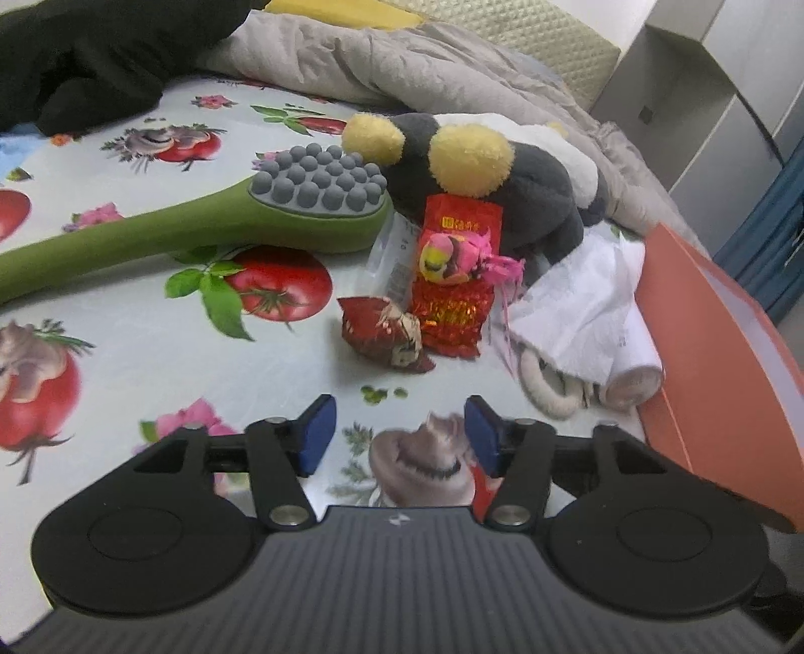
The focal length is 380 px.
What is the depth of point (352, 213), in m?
0.238
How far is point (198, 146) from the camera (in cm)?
28.8
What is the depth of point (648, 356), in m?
0.240
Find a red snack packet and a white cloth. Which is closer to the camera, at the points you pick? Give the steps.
Red snack packet: at (386, 334), depth: about 18.7 cm
White cloth: at (571, 316), depth: about 26.0 cm
Comparison: 18.7 < 26.0
Closer: red snack packet
